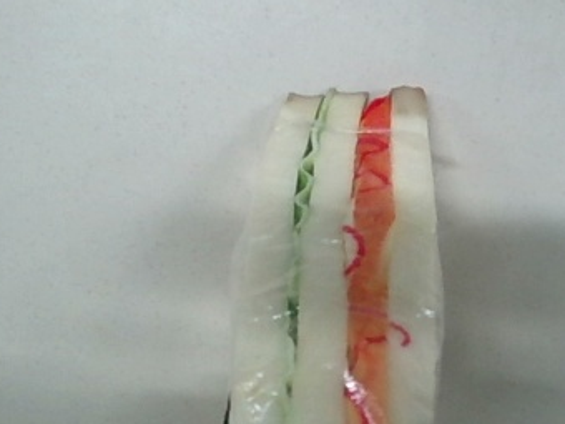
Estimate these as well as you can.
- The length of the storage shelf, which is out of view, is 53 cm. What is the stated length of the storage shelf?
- The stated length of the storage shelf is 53 cm.
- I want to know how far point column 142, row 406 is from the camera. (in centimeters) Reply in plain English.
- 23.4 centimeters.
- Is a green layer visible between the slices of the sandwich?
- Yes, a green layer is visible between the slices.
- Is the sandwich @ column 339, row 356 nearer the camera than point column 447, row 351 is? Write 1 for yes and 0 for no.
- 1
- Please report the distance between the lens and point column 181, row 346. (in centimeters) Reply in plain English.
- Its depth is about 22.9 centimeters.
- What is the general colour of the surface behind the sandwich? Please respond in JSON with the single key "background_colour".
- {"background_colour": "light grey"}
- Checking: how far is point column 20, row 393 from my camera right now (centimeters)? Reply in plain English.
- Maybe 23.7 centimeters.
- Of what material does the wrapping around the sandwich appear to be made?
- The wrapping appears to be made of clear plastic film.
